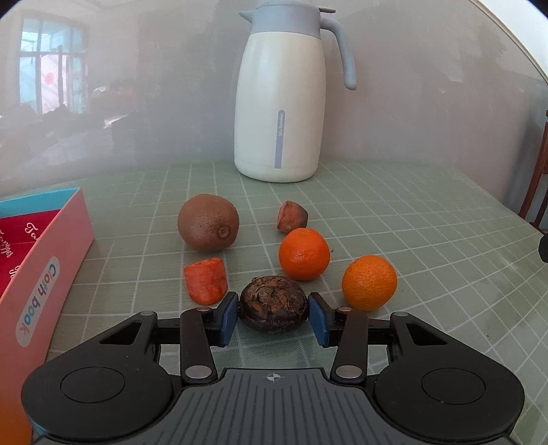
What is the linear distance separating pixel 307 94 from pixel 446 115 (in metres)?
0.429

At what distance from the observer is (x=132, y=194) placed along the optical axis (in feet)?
0.976

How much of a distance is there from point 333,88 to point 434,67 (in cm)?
27.5

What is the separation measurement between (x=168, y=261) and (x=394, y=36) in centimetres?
54.6

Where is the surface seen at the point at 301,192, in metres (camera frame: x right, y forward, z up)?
(0.034, 0.322, 0.056)

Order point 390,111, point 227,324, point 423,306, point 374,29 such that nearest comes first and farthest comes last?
point 227,324, point 423,306, point 374,29, point 390,111

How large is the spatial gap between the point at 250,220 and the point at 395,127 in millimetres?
401

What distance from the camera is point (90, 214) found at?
0.251 metres

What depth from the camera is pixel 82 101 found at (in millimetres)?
298

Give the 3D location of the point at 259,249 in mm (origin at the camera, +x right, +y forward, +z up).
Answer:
(-13, 221, -11)

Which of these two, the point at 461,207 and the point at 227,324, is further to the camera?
the point at 461,207

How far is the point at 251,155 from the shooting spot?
0.327 meters

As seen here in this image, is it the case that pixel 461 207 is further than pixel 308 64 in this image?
Yes

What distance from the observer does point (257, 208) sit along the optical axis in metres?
0.282

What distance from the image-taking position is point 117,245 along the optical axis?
0.210 m

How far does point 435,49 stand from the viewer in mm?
366

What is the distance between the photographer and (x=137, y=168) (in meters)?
0.394

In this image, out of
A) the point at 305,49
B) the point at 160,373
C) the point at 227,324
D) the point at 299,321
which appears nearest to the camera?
the point at 160,373

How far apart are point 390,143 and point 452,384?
52.9cm

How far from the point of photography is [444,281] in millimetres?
196

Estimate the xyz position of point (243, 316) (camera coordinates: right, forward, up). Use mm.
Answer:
(-17, 134, -43)

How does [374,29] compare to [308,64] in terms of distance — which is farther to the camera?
[374,29]

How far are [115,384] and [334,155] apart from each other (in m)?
0.484
